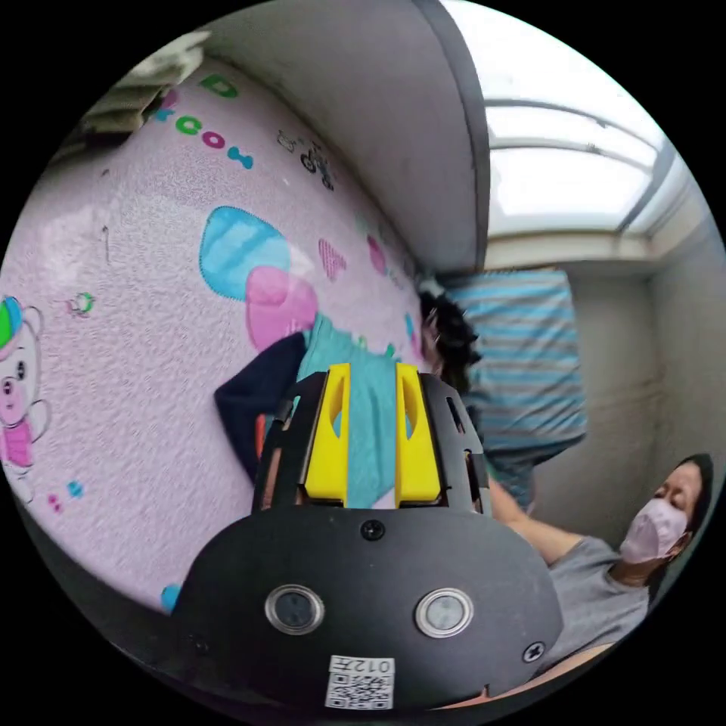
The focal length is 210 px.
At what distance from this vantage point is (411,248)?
45.06 inches

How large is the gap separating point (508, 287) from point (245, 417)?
5.538ft

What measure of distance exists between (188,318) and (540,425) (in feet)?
5.857

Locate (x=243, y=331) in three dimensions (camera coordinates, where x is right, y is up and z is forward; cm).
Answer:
(-14.6, 4.4, 23.2)

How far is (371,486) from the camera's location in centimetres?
42.4

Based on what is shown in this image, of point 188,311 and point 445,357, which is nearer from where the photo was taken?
point 188,311

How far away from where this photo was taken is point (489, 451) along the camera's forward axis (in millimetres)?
1310

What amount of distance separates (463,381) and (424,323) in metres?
0.390

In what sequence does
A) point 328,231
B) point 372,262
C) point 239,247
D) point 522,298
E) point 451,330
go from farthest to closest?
point 522,298
point 451,330
point 372,262
point 328,231
point 239,247

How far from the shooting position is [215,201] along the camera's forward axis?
184 millimetres

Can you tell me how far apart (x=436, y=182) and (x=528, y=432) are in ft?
5.165

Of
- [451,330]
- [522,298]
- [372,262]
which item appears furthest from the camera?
[522,298]

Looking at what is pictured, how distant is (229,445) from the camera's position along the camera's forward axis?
19.8cm

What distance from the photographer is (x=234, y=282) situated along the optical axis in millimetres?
221

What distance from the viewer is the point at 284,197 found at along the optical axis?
29.9 centimetres

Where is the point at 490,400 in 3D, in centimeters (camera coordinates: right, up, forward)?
(87.2, -22.3, 130.4)

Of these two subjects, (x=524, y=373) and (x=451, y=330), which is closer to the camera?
(x=451, y=330)

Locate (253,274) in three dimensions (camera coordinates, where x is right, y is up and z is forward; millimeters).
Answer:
(-148, 125, 249)

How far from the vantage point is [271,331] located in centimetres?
27.1

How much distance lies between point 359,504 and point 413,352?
0.674 meters

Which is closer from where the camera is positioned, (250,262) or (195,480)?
(195,480)

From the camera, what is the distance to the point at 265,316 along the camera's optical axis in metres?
0.263

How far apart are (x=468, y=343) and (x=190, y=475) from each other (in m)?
1.082
